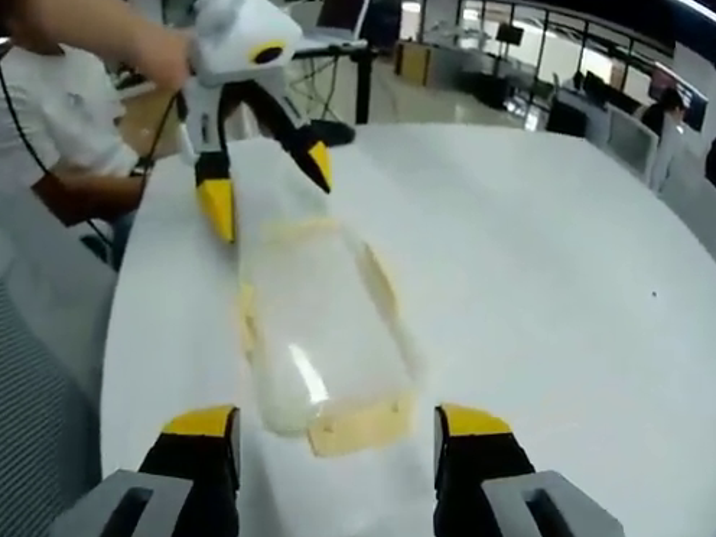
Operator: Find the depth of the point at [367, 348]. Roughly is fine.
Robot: approx. 0.21 m
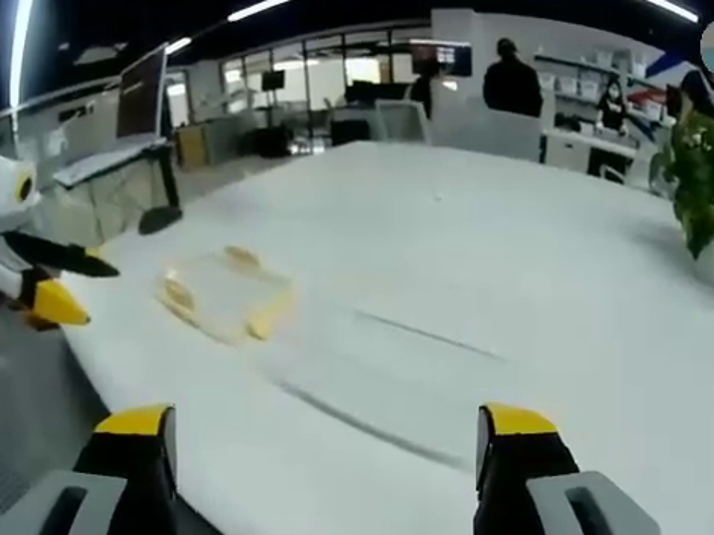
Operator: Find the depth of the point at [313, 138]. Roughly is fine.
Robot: approx. 4.82 m
